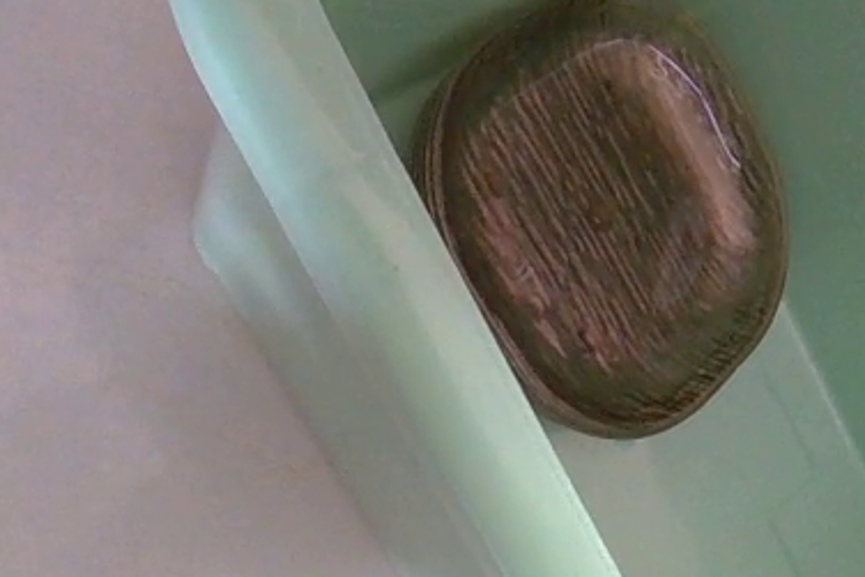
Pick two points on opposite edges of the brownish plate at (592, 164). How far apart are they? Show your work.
Real size: about 14.1 cm
Edge pixels: (515, 22), (712, 391)
Apparent size = sqrt((712 - 515)^2 + (391 - 22)^2) = 418 px
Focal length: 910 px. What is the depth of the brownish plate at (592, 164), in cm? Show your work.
Depth = focal length * real size / apparent size = 910 * 14.1 / 418 = 30.7 cm
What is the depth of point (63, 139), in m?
0.265
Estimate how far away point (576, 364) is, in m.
0.298
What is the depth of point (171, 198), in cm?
27.8
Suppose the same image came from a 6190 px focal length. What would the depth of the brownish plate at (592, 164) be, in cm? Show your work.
Depth = focal length * real size / apparent size = 6190 * 14.1 / 418 = 208.8 cm
